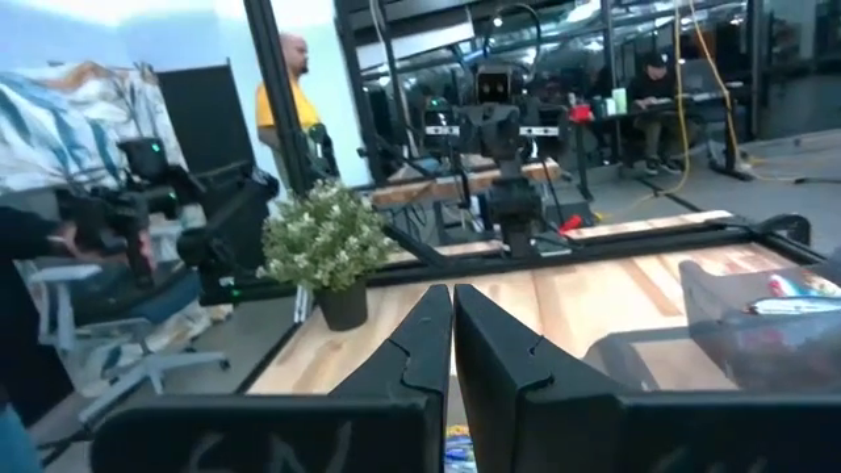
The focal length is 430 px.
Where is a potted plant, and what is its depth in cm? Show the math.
Pixel: (329, 245)
Edge pixels: (302, 286), (369, 205)
Size in the image = √((369 − 302)² + (286 − 205)²) = 105 px
Real size ≈ 14.7 cm
Depth = focal length × real size / size in the image = 430 × 14.7 / 105 = 60.2 cm
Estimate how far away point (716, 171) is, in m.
4.269
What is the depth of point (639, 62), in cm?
419.3
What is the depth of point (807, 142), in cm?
437.8
